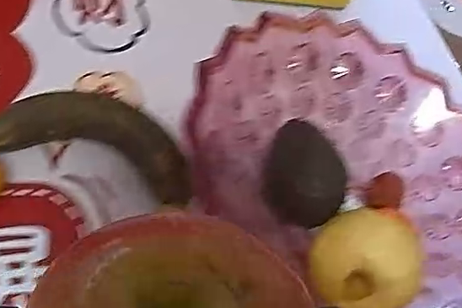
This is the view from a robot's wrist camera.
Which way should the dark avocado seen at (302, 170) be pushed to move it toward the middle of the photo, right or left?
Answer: left
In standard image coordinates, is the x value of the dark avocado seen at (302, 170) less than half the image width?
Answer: no
